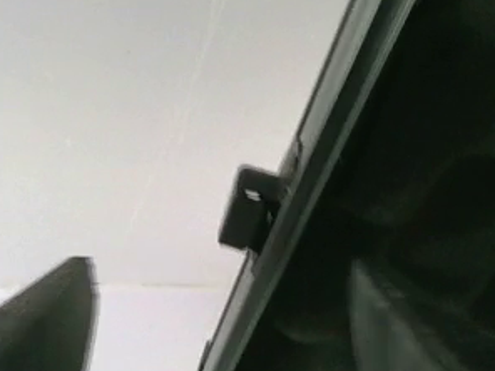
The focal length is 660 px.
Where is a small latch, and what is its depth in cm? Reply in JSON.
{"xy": [256, 198], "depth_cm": 15.0}
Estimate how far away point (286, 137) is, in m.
0.43
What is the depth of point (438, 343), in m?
0.09
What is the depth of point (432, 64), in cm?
12.1
